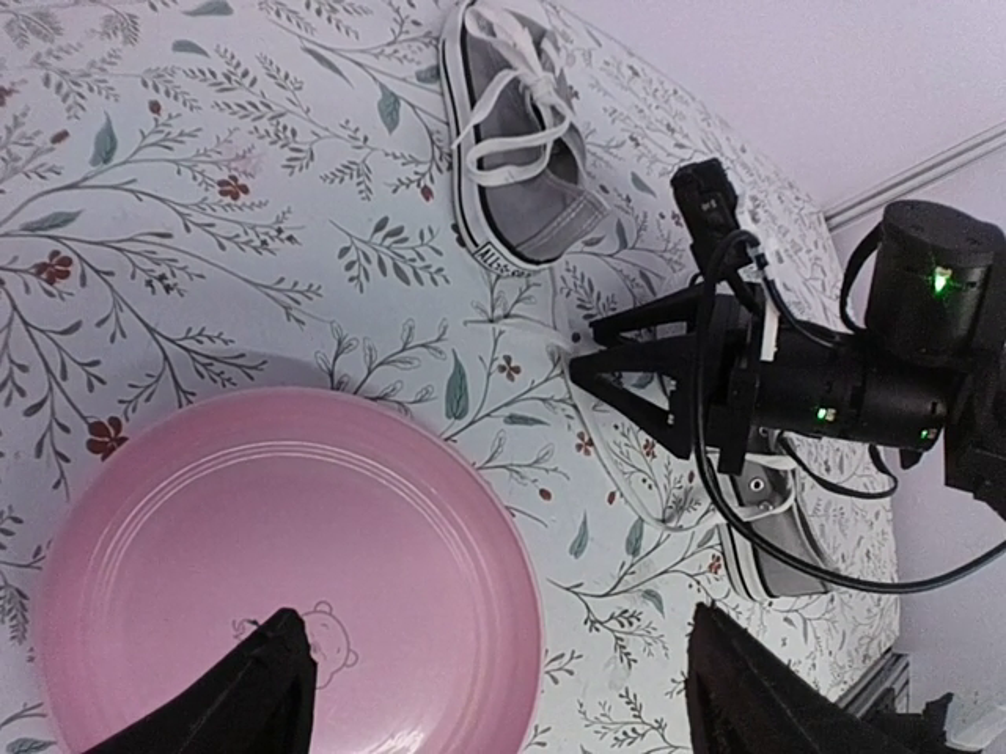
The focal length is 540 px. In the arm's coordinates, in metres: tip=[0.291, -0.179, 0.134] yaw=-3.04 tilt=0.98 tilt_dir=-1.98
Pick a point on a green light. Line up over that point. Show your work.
Green light: pixel (942, 281)
Going straight down, the gripper lands at: (315, 595)
Error right in the image ~ 0.172 m
Error up in the image ~ 0.107 m
Image right, in the arm's axes = (cos(yaw), sin(yaw)) = (cos(-3.04), sin(-3.04)) = (-0.995, -0.101)
Image up, in the arm's axes = (-sin(yaw), cos(yaw)) = (0.101, -0.995)
Move = error right * image right + error up * image up = 0.172 * (-0.995, -0.101) + 0.107 * (0.101, -0.995) = (-0.160, -0.124) m
Target = tip + move = (0.291, -0.179) + (-0.160, -0.124) = (0.131, -0.303) m
Length of the move = sqrt((-0.160)**2 + (-0.124)**2) = 0.202 m
Lined up already (within 0.02 m)? 0.202 >= 0.02, so no
